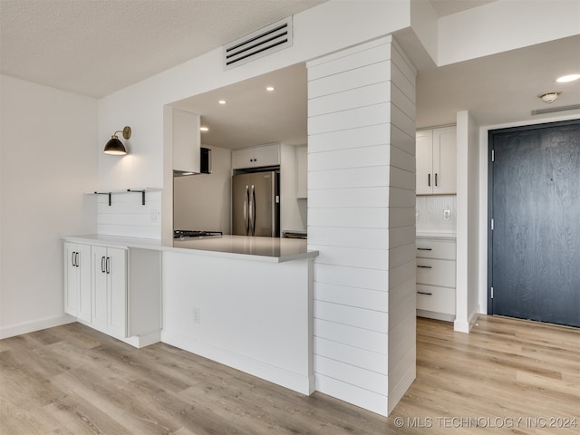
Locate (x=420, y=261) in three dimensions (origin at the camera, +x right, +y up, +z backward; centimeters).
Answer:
(142, -48, -389)

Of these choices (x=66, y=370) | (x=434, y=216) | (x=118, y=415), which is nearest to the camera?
(x=118, y=415)

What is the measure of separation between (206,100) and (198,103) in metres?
0.14

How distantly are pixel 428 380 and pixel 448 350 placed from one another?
659 mm

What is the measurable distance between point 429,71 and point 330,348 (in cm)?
197

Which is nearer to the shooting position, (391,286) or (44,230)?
(391,286)

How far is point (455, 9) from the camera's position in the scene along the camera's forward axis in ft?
7.38

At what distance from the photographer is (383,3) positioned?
1952 millimetres

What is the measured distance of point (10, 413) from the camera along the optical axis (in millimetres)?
2025

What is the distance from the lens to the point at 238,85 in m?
2.69

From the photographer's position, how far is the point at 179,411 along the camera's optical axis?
2033 millimetres

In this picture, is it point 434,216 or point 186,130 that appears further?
point 434,216

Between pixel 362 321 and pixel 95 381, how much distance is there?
1828 millimetres

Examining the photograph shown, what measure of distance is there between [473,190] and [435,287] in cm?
109

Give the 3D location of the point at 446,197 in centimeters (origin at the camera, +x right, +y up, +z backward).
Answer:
(185, 24, -421)

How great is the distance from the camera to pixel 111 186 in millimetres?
3758

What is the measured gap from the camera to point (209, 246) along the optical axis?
8.59 ft

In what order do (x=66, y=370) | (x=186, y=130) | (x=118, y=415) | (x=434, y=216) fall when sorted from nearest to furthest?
(x=118, y=415) → (x=66, y=370) → (x=186, y=130) → (x=434, y=216)

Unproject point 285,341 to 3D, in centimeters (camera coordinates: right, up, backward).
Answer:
(-3, -81, -232)

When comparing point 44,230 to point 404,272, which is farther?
point 44,230

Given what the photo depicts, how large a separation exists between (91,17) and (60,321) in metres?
2.87

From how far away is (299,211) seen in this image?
538 cm

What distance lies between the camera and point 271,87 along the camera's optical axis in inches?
108
